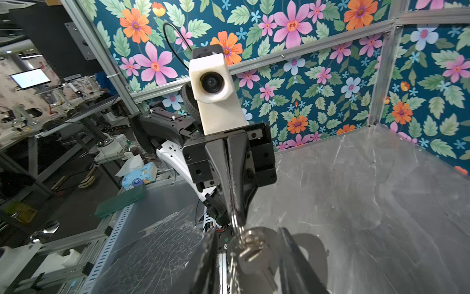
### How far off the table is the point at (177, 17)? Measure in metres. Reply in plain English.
Its height is 0.559 meters.

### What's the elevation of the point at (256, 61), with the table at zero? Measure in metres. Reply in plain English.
Its height is 0.380 meters.

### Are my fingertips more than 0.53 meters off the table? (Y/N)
N

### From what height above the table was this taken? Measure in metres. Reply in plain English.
The camera is at 0.505 meters.

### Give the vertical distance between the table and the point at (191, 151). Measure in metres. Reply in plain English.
It's 0.410 meters up.

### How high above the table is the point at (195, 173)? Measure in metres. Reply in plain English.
Its height is 0.381 meters.

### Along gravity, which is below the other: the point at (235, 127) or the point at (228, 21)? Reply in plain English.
It's the point at (235, 127).

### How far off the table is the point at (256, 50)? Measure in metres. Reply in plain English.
Its height is 0.410 meters.

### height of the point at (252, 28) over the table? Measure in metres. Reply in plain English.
Its height is 0.477 meters.

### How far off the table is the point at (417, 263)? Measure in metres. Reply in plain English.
Its height is 0.000 meters.

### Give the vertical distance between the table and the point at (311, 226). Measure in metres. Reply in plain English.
Its height is 0.000 meters.

